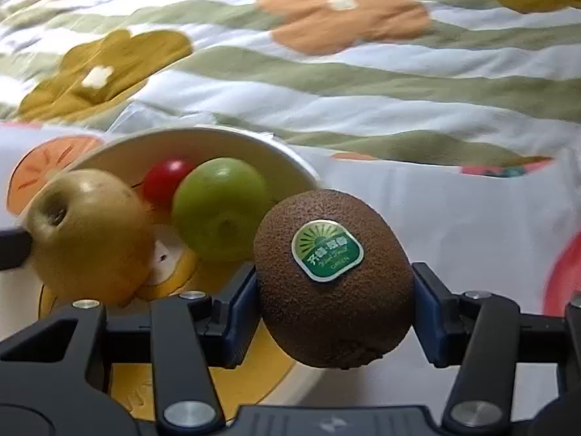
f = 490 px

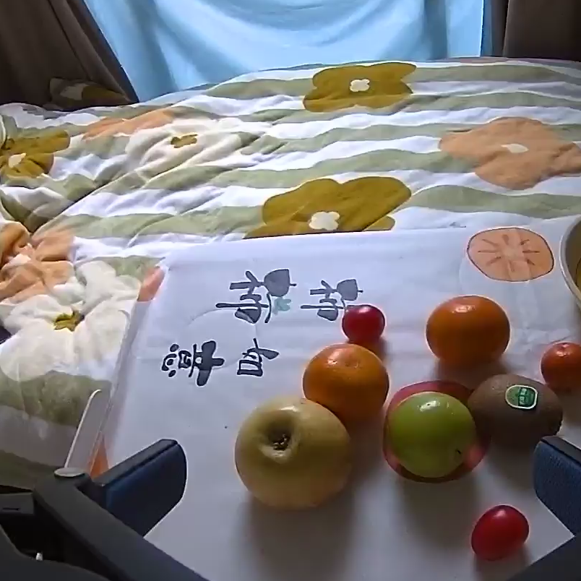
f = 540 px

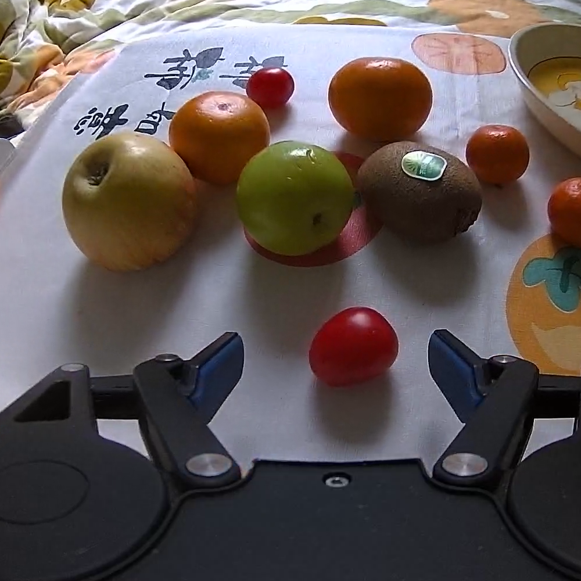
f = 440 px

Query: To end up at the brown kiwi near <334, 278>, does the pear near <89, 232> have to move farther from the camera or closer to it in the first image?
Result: closer
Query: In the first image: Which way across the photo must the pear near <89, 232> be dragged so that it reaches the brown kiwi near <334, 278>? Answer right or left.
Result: right
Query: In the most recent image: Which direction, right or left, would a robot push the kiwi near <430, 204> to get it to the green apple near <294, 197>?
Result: left
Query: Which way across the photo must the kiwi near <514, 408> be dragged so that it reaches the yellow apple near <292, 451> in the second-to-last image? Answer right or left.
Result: left
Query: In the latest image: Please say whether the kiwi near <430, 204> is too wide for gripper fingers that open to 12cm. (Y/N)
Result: N
